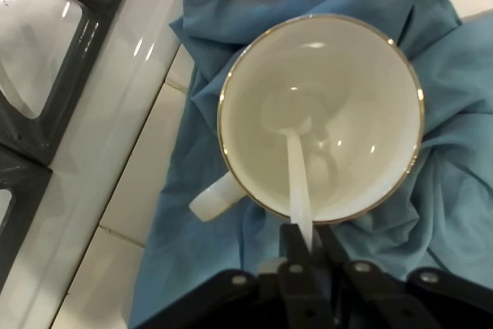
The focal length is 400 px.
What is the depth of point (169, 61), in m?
0.276
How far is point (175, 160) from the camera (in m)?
0.283
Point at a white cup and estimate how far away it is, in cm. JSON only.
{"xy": [366, 188], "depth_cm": 19.6}
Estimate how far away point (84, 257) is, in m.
0.302
